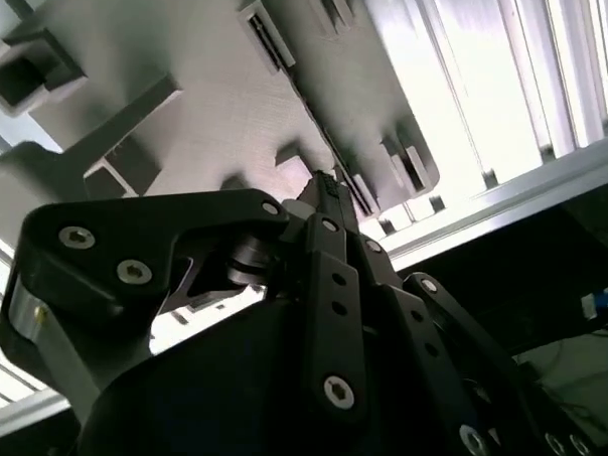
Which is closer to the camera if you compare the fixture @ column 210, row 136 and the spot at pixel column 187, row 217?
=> spot at pixel column 187, row 217
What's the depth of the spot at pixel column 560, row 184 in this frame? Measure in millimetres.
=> 284
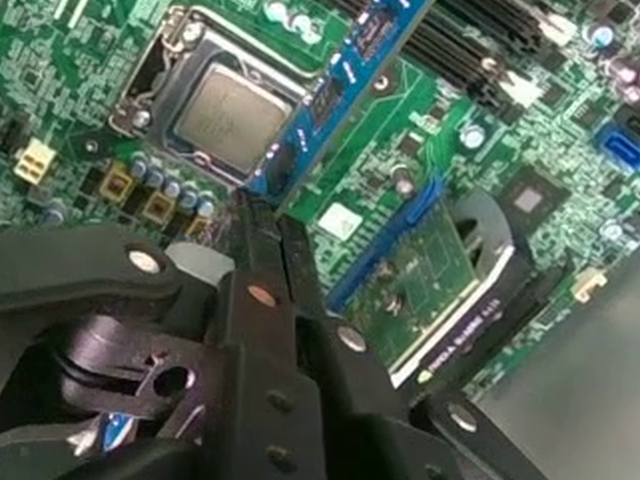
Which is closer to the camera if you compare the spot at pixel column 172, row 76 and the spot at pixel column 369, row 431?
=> spot at pixel column 369, row 431
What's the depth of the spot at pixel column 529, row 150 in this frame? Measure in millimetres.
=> 298
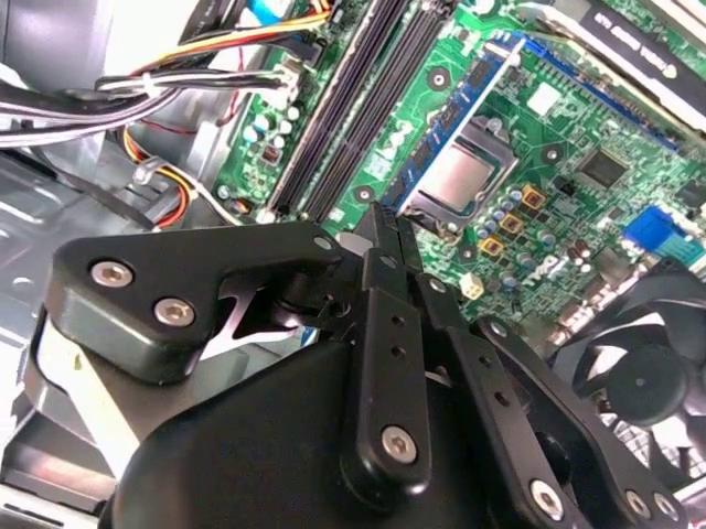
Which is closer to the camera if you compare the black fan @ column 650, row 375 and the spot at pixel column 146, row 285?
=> spot at pixel column 146, row 285
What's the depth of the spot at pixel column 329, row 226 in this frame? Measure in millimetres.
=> 274
